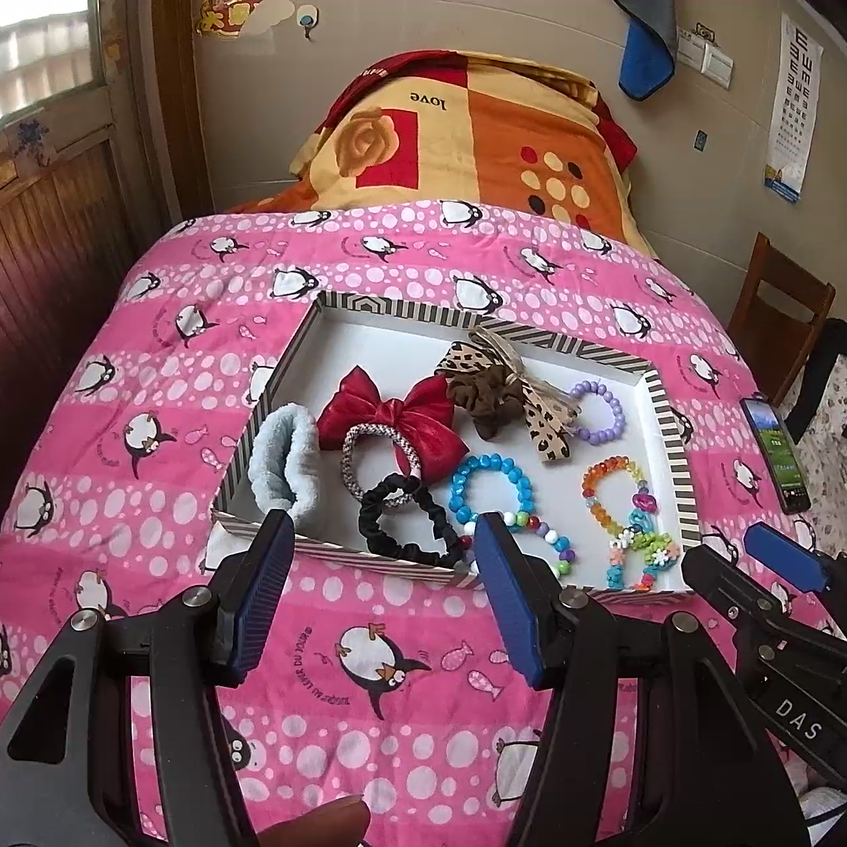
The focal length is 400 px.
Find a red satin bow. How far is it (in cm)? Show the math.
Position in the image: (421, 416)
Opposite edges: (334, 396), (460, 438)
Apparent size = sqrt((460 - 334)**2 + (438 - 396)**2) = 133 px
Actual size ~ 9.8 cm
Depth = focal length * actual size / apparent size = 400 * 9.8 / 133 = 29.5 cm
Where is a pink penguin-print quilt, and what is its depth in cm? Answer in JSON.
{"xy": [386, 692], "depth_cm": 19.4}
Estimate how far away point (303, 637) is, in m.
0.210
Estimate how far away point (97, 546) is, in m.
0.224
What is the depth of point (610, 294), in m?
0.416
